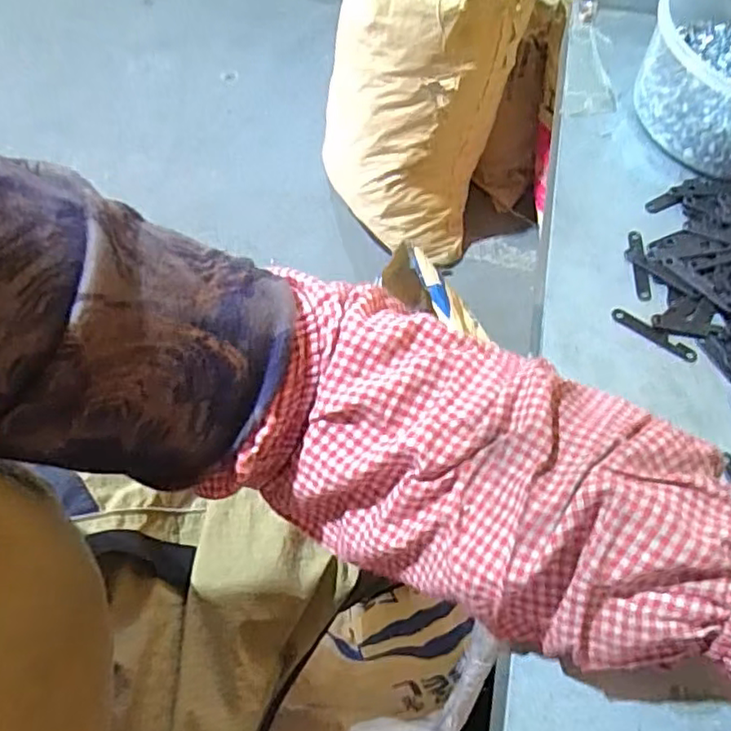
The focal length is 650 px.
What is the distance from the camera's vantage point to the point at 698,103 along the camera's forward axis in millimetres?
416

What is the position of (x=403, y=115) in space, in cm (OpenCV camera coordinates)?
(7.2, -45.4, 119.8)

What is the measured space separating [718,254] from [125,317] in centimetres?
33.9

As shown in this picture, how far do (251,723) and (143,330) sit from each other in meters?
0.330

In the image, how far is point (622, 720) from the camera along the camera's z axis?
0.878 ft

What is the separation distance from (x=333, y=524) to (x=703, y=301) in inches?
9.89

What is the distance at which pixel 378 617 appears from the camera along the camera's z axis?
35.10 inches

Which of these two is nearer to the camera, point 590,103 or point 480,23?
point 590,103

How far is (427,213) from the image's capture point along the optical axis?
134.0cm

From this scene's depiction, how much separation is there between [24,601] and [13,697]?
32 mm

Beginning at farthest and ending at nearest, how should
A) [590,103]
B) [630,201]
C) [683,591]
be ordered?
[590,103] → [630,201] → [683,591]

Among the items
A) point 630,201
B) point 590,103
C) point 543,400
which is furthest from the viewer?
point 590,103

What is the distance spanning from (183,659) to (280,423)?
0.249 metres

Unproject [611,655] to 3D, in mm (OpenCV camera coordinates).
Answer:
(95, 112, 240)

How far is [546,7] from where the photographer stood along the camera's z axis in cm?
136.6

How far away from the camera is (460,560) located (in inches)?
9.85

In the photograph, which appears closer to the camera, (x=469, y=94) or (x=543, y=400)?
(x=543, y=400)

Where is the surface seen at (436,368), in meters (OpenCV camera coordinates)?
(0.031, 0.002, 0.276)

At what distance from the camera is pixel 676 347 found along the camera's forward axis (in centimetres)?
36.0

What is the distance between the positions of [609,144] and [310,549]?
0.378 meters

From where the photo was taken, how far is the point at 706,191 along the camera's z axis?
41.7cm

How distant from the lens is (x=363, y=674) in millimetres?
734

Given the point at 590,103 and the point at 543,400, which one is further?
the point at 590,103
